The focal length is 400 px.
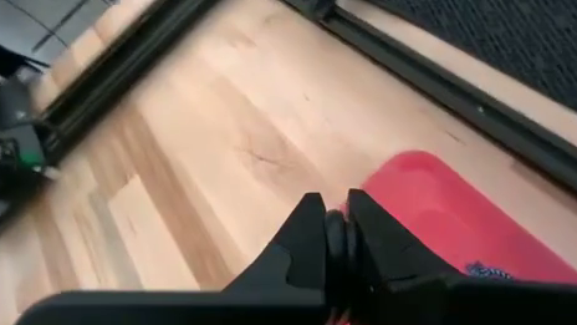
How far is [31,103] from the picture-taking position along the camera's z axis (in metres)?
0.483

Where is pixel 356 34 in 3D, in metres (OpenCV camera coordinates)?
(0.058, -0.110, 0.338)

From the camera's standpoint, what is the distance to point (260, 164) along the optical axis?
349 mm

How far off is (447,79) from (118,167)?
326 mm

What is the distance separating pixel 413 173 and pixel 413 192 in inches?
0.52

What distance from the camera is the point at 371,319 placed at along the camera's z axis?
6.3cm

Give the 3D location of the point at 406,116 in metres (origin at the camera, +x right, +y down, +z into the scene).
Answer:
(0.092, -0.036, 0.313)

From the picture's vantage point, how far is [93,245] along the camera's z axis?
38.6 cm

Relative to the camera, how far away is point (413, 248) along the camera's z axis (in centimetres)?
7.3

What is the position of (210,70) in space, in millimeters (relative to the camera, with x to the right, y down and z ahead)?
(-82, -98, 418)

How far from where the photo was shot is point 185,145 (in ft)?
1.289

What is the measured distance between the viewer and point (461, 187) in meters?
0.272

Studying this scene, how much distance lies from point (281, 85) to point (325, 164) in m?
0.096

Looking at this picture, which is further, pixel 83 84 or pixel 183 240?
pixel 83 84

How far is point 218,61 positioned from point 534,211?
0.314 meters

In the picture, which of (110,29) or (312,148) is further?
(110,29)

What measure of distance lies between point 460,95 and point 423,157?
52 mm

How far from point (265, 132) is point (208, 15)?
0.187m

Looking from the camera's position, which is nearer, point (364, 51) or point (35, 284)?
point (364, 51)

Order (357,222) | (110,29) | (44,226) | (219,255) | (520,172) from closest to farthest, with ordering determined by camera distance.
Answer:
(357,222) → (520,172) → (219,255) → (44,226) → (110,29)

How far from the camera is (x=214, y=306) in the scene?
0.035 m

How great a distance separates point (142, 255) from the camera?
14.11 inches

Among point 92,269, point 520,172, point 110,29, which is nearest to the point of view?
point 520,172
